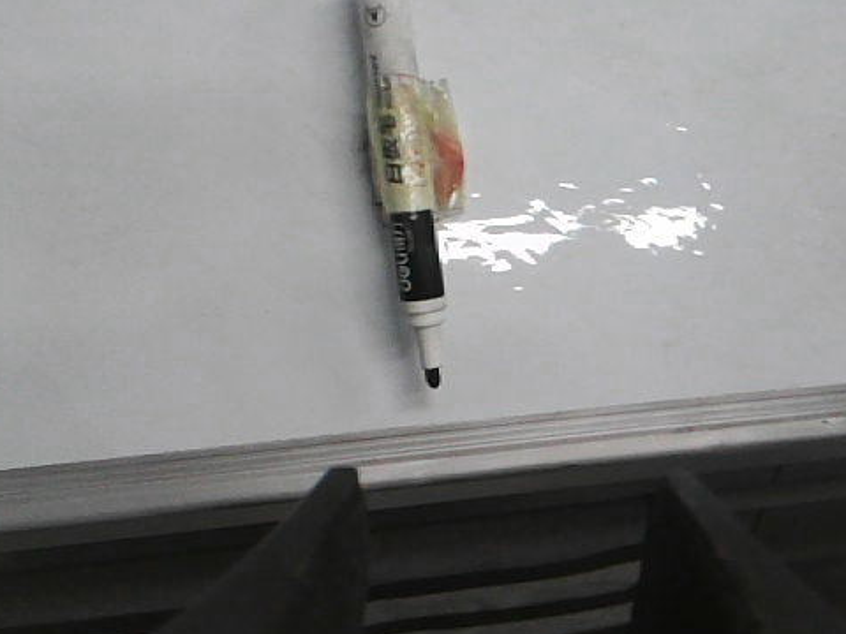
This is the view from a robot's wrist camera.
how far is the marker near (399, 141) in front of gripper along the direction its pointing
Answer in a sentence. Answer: Ignoring sideways offset, the marker near (399, 141) is ahead of the fingertips along the gripper's axis by 6.3in.
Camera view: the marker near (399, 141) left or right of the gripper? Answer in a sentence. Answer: To center on the marker near (399, 141), the arm must translate left.
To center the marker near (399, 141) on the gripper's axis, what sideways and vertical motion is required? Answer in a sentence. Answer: The in-plane displacement from the gripper axis to the marker near (399, 141) amounts to 1.2in left and 0.8in up.
